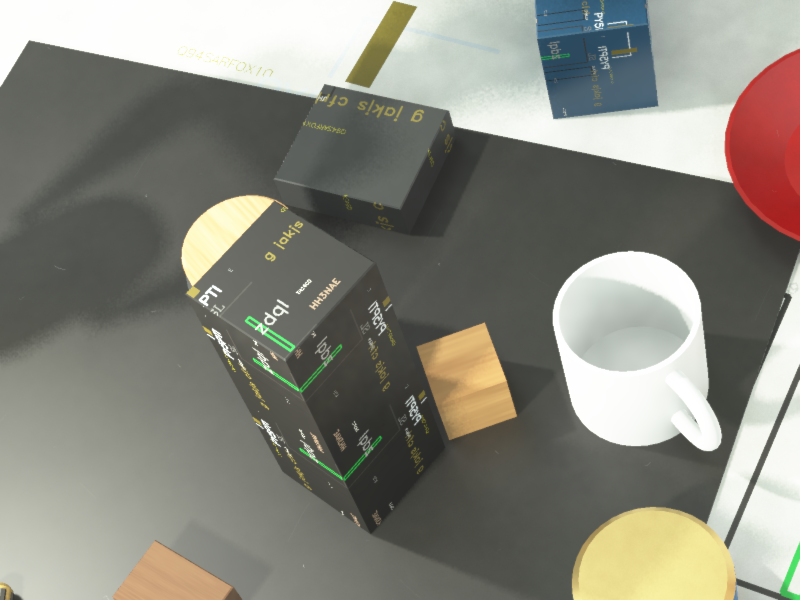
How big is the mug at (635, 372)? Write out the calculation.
Actual span ≈ 10.9 cm
Edge pixels: (617, 253), (647, 444)
Span in pixels = √((647 − 617)² + (444 − 253)²) = 193 px
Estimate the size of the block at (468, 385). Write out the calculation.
Actual span ≈ 5.7 cm
Edge pixels: (451, 335), (483, 427)
Span in pixels = √((483 − 451)² + (427 − 335)²) = 97 px
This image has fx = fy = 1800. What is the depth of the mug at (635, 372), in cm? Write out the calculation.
Depth = focal length × actual span / span in pixels = 1800 × 10.9 / 193 = 101.7 cm
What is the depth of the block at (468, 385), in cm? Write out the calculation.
Depth = focal length × actual span / span in pixels = 1800 × 5.7 / 97 = 105.8 cm
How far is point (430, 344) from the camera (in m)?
1.029
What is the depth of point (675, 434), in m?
1.013
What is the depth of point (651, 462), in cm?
100.8
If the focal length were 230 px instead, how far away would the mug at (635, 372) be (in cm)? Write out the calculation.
Depth = focal length × actual span / span in pixels = 230 × 10.9 / 193 = 13.0 cm
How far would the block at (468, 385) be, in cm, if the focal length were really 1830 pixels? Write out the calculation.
Depth = focal length × actual span / span in pixels = 1830 × 5.7 / 97 = 107.5 cm
